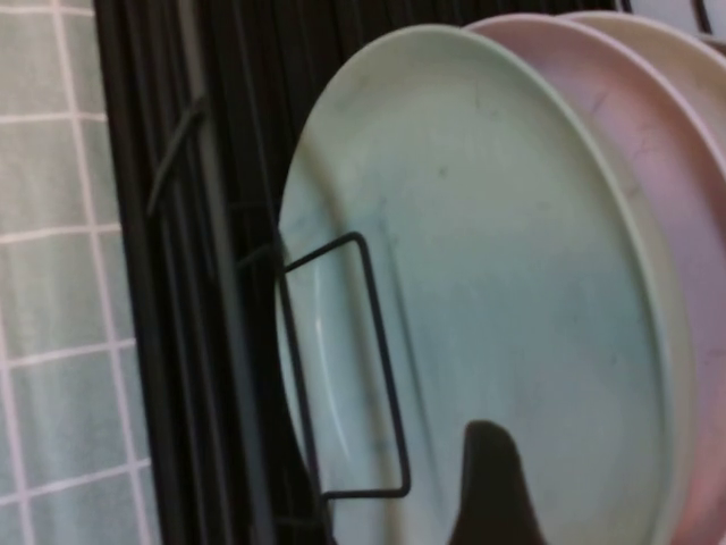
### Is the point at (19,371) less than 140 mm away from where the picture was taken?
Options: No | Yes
No

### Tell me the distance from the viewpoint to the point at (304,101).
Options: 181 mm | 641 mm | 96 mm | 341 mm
341 mm

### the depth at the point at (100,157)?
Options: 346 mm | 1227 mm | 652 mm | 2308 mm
346 mm

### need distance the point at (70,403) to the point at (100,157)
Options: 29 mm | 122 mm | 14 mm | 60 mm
122 mm

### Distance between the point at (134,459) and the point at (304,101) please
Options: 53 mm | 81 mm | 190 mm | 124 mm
190 mm

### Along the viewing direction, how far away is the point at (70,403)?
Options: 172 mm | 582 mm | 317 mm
317 mm

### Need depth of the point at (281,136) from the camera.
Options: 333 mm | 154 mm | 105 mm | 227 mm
333 mm

